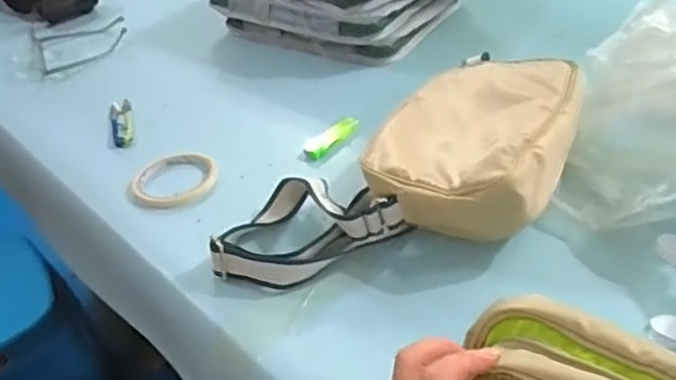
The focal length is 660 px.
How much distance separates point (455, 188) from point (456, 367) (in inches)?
8.60

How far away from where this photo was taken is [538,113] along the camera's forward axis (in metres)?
0.588

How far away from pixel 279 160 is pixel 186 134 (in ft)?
0.442

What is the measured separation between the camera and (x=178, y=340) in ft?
2.034

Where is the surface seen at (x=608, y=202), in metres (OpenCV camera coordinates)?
(0.249, 0.012, 0.606)

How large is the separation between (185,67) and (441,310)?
0.545 meters

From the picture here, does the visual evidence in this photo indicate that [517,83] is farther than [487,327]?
Yes

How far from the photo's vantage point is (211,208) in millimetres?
692

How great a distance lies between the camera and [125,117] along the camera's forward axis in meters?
0.846

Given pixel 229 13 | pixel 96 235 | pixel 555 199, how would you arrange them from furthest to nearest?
pixel 229 13 > pixel 96 235 > pixel 555 199

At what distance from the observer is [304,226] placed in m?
0.651

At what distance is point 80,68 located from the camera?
0.978 m

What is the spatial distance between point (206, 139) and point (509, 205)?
1.277 feet

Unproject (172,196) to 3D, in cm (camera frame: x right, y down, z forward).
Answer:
(-17.8, 0.7, 70.7)

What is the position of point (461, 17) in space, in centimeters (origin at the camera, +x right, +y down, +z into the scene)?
(17.6, -24.7, 94.1)

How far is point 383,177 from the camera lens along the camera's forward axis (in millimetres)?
578

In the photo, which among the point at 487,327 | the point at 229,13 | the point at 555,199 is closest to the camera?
the point at 487,327

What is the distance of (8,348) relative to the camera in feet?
3.101

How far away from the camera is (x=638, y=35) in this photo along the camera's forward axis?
0.642 m

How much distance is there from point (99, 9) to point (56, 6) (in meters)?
0.078

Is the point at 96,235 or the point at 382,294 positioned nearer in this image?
the point at 382,294

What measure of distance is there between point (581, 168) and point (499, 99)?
11.3cm

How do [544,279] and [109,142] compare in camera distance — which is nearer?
[544,279]
